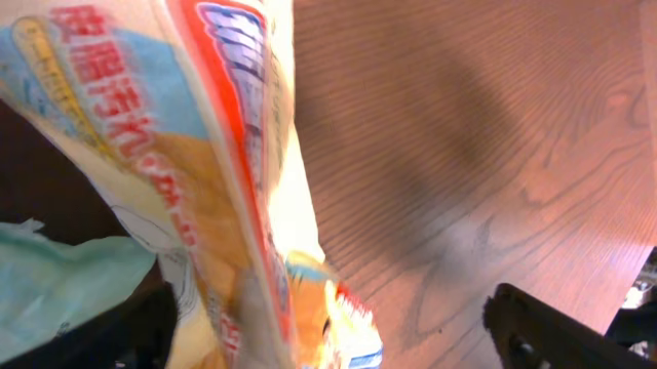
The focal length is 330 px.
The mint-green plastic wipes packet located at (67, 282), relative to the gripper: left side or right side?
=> left
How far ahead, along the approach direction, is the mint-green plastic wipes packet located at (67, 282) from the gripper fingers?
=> 0.8 centimeters
